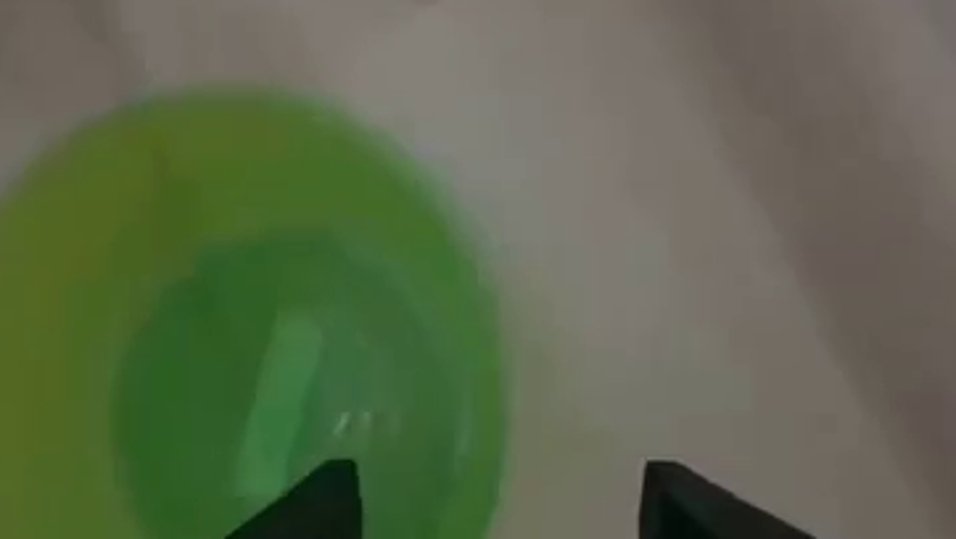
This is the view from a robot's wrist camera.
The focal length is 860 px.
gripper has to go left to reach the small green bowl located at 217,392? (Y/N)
Y
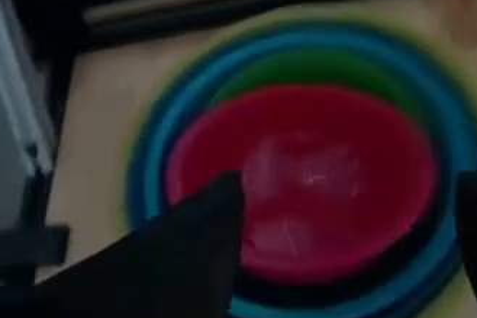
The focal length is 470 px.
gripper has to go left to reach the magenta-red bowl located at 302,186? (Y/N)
Y
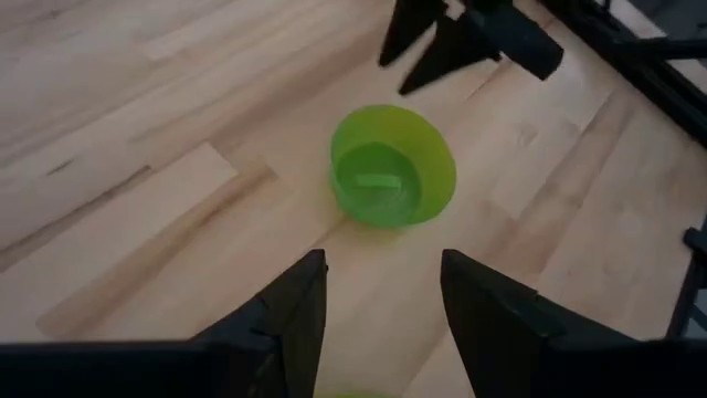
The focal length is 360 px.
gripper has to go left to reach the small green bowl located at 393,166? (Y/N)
N
